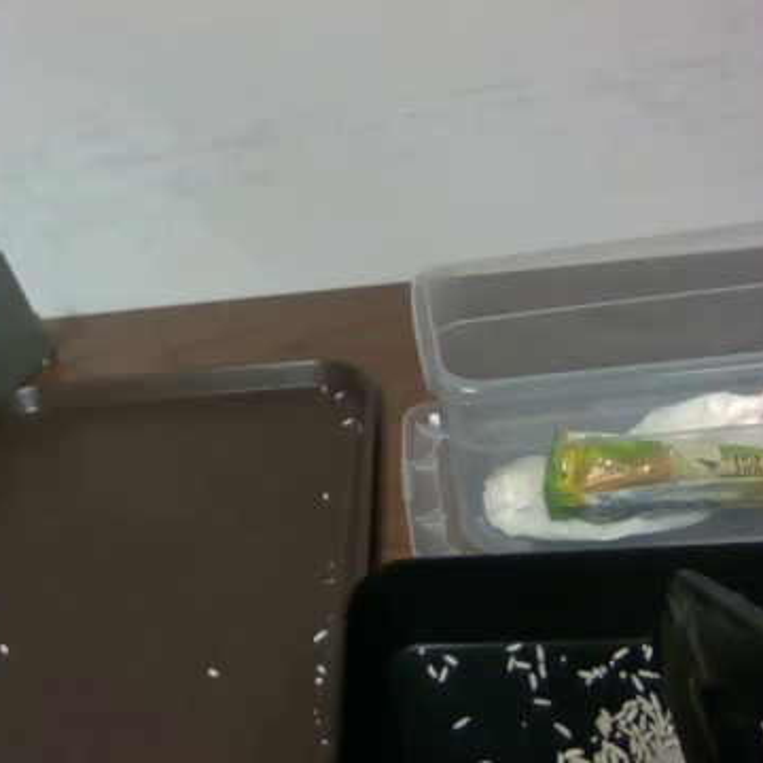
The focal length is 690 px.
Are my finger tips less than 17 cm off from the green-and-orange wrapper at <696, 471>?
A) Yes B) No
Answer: B)
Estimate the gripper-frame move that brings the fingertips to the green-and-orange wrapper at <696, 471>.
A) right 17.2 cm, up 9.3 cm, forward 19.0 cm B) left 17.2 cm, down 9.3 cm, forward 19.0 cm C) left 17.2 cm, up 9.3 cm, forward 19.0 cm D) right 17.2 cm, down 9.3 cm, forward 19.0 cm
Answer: D)
